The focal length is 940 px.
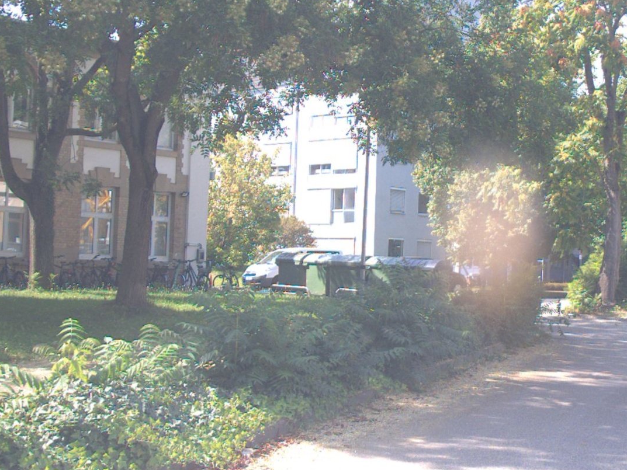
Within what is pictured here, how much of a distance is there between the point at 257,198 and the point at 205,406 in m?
42.0

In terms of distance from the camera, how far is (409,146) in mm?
11356

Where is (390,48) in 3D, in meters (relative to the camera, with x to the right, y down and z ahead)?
(0.94, -2.18, 11.50)

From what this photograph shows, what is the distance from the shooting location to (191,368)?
7.90m

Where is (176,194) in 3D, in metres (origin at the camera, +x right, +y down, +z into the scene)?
(-4.65, -1.32, 32.74)

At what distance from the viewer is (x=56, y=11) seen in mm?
8706

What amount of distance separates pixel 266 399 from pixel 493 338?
838 centimetres

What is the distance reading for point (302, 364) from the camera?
8185mm

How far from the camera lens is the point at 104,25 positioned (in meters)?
8.93

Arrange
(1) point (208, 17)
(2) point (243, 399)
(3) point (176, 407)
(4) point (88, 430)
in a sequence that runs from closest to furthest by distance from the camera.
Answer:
1. (4) point (88, 430)
2. (3) point (176, 407)
3. (2) point (243, 399)
4. (1) point (208, 17)

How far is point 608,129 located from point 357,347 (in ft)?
68.1

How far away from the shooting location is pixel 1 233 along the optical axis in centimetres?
2959

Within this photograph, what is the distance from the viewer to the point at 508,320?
16.2m

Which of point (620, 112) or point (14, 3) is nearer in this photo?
point (14, 3)

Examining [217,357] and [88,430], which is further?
[217,357]

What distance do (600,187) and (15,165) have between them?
58.3 ft

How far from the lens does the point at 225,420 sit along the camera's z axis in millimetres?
6791

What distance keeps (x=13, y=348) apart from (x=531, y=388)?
20.7 ft

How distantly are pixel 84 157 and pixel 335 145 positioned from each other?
1273 inches

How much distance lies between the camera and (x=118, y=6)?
360 inches

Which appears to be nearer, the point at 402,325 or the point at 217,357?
the point at 217,357

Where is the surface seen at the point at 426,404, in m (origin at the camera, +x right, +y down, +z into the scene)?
(1.14, 1.64, 9.49)

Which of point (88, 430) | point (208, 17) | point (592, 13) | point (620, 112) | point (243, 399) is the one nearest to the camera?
point (88, 430)
